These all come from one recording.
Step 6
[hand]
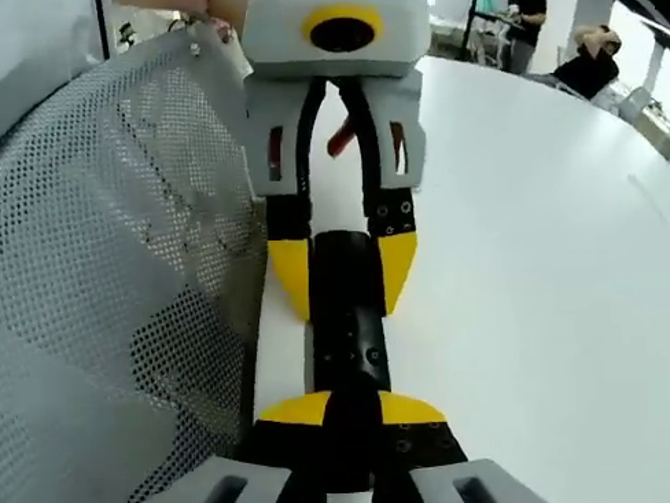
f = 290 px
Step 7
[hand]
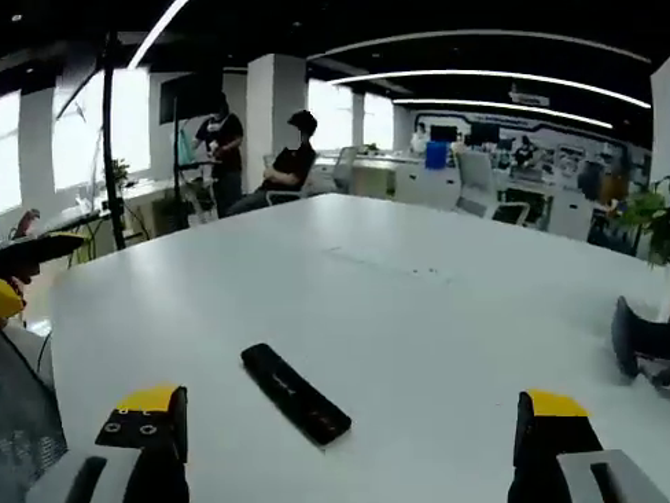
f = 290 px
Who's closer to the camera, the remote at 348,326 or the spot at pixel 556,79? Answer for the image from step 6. The remote at 348,326
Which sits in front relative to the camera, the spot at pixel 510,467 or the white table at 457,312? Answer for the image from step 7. The spot at pixel 510,467
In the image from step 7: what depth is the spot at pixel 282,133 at 351.1 cm
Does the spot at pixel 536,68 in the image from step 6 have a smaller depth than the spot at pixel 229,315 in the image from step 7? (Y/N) N
